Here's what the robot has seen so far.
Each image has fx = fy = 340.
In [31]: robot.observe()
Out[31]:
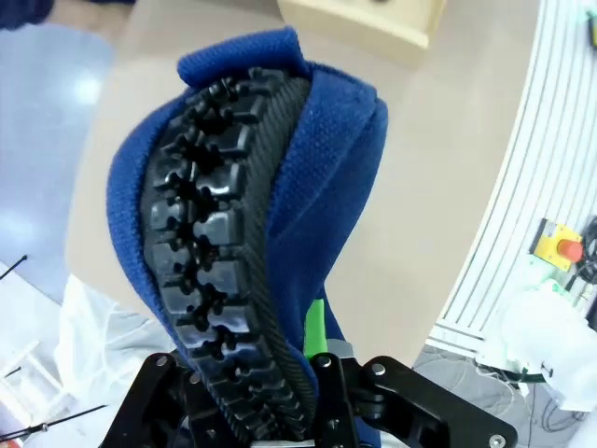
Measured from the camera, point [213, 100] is 7 cm away.
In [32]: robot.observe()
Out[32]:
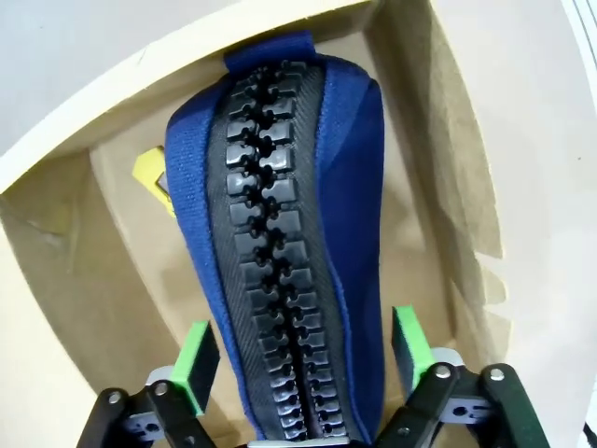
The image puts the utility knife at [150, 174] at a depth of 18 cm.
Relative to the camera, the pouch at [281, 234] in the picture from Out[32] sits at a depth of 9 cm.
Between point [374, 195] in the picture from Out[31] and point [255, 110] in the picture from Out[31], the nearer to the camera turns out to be point [255, 110] in the picture from Out[31].
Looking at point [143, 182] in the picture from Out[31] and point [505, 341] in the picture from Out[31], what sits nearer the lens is point [143, 182] in the picture from Out[31].
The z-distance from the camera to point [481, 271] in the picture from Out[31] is 57 cm.
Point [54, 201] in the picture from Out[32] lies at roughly 14 cm from the camera.
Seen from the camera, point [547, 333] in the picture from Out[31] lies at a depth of 44 cm.
